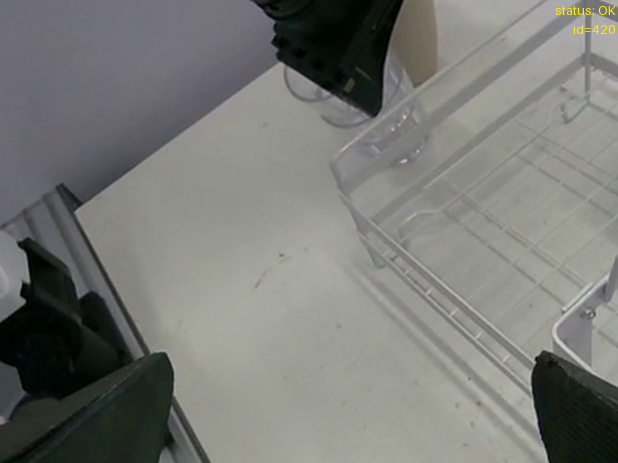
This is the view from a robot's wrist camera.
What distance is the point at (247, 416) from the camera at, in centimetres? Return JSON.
{"estimate_cm": 48.9}
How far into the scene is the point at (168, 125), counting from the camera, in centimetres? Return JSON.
{"estimate_cm": 79.0}
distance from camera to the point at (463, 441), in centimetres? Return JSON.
{"estimate_cm": 41.6}
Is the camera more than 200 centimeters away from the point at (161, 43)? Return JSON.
{"estimate": false}
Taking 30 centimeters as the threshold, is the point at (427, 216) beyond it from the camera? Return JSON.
{"estimate": true}
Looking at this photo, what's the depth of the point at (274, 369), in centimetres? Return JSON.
{"estimate_cm": 50.7}
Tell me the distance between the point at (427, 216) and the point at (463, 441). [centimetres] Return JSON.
{"estimate_cm": 20.7}
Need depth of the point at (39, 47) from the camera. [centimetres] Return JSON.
{"estimate_cm": 66.6}
